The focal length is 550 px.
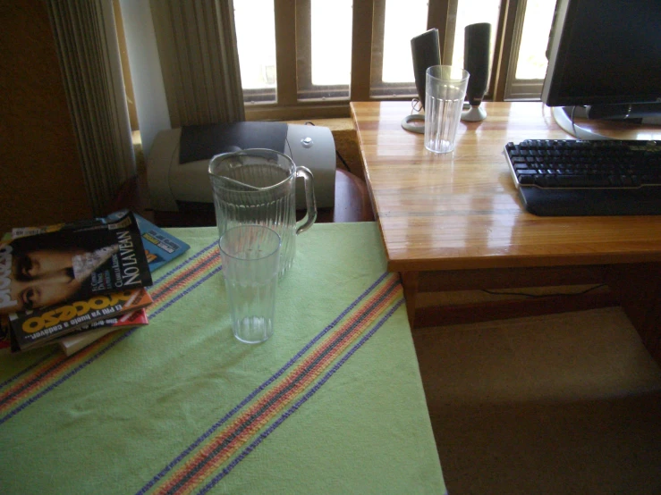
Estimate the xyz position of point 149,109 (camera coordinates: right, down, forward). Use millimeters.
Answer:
(-476, -364, 1452)

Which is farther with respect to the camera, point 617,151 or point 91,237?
point 617,151

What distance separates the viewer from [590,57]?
1.16 m

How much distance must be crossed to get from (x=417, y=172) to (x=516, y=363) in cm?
79

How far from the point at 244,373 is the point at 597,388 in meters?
1.22

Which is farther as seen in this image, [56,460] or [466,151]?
[466,151]

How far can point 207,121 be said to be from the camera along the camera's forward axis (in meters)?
1.49

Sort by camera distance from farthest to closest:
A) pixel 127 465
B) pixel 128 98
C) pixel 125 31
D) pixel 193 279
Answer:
1. pixel 128 98
2. pixel 125 31
3. pixel 193 279
4. pixel 127 465

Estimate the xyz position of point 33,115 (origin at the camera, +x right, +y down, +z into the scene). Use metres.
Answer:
(-0.74, -0.33, 1.38)

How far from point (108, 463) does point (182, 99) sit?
1.08 metres

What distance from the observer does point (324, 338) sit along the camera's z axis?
74cm

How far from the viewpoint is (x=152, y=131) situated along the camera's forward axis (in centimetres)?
148

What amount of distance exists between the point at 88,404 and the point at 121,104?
3.15ft

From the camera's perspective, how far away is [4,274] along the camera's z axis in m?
0.78

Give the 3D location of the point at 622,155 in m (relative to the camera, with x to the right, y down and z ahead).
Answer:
(0.57, -0.18, 1.08)

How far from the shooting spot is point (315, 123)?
1.75 metres

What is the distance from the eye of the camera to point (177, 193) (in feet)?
3.91

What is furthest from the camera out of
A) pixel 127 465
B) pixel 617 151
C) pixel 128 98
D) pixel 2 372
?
pixel 128 98

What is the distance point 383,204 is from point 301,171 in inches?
7.5

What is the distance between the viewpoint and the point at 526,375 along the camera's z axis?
157cm

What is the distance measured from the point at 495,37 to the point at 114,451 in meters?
1.62

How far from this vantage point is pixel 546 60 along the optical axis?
179 centimetres

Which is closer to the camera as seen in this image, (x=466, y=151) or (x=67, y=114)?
(x=466, y=151)
